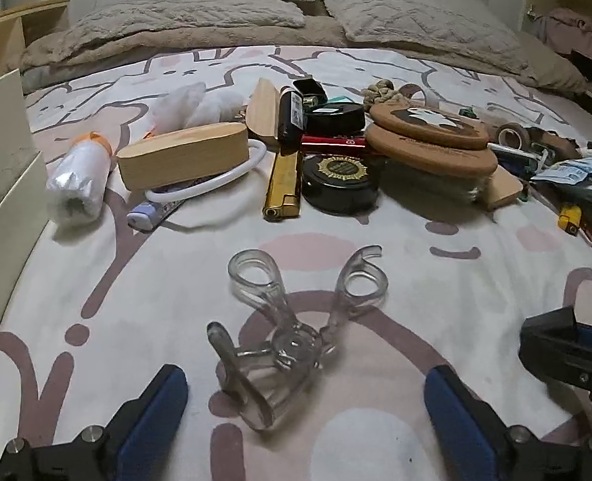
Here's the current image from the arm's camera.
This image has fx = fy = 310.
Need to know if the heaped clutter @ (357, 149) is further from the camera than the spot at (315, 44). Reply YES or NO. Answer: NO
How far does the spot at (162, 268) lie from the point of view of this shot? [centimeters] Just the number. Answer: 14.4
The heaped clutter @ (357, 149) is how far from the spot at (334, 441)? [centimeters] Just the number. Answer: 17.6
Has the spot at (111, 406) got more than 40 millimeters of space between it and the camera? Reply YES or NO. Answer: YES
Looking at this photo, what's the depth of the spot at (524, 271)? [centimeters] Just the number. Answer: 14.8
